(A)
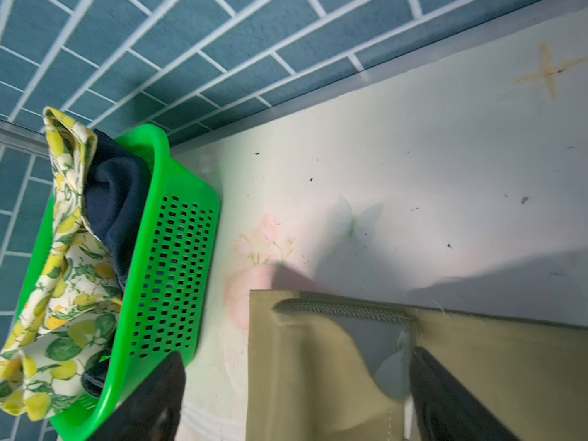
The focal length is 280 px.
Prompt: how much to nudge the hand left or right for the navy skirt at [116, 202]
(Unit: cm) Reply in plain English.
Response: Roughly 16.3 centimetres to the left for the navy skirt at [116, 202].

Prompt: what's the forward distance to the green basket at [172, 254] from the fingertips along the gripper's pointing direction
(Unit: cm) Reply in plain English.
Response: Still 15.0 centimetres.

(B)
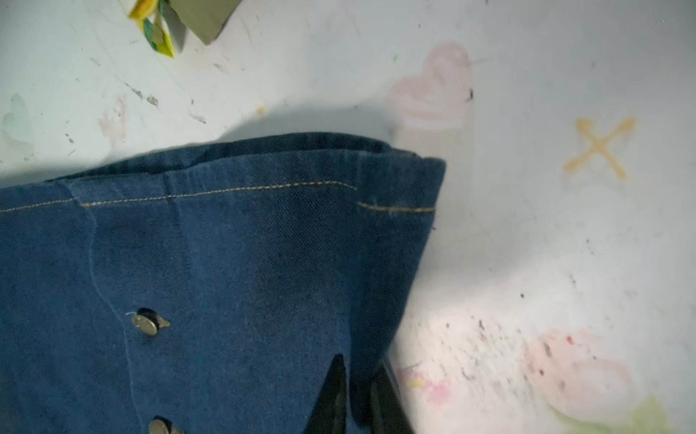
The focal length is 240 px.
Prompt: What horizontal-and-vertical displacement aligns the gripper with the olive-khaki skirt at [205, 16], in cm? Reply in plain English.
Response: You'd go 7.3 centimetres to the left and 11.9 centimetres up.

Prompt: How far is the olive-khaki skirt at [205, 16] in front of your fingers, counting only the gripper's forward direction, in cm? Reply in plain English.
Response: 8.7 centimetres more.

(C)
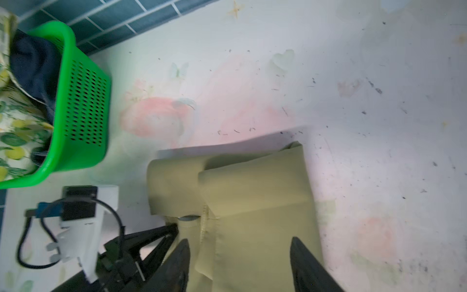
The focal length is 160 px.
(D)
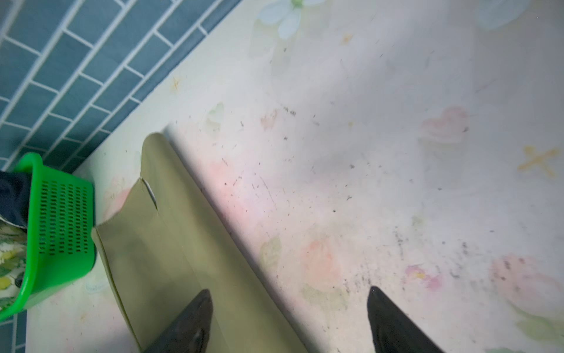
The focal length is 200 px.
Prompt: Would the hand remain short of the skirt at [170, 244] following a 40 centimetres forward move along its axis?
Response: no

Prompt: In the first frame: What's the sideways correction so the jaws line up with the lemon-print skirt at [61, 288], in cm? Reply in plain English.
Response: Probably 23.1 centimetres to the left.

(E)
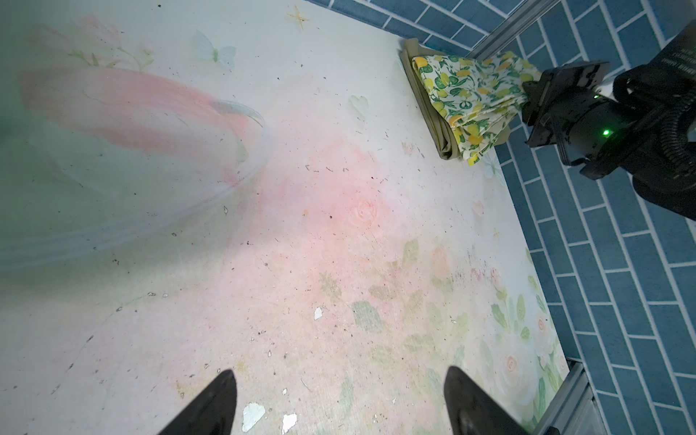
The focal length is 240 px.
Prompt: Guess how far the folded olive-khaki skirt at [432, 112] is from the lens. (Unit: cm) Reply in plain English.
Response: Approximately 43.2 centimetres.

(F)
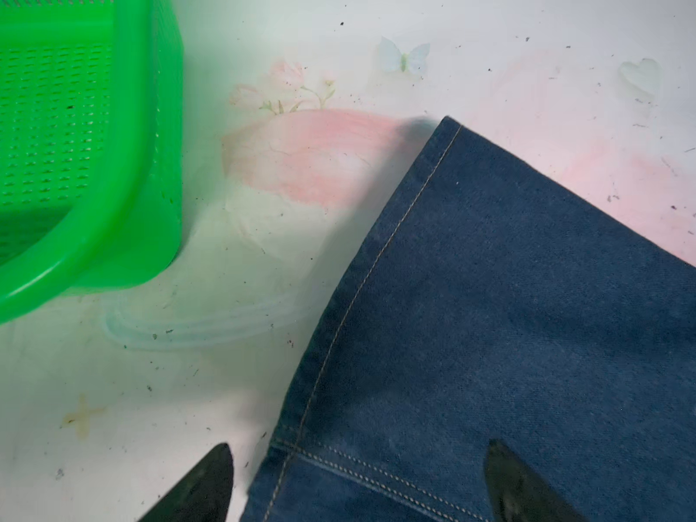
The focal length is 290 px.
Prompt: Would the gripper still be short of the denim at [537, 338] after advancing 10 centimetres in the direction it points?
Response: no

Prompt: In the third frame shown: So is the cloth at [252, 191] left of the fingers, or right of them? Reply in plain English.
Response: My answer: right.

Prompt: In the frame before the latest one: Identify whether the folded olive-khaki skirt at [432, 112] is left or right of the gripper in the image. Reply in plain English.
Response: The folded olive-khaki skirt at [432, 112]? right.

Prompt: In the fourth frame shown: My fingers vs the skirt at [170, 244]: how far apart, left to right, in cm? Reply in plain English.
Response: Estimate: 18.0 centimetres to the left.

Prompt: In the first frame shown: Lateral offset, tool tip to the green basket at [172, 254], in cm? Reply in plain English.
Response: Roughly 11.1 centimetres to the left.

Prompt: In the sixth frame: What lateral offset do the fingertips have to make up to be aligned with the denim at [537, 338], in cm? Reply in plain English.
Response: Just about 10.1 centimetres to the right.

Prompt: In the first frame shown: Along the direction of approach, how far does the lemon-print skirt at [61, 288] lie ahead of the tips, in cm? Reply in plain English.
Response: 15.0 centimetres or so.

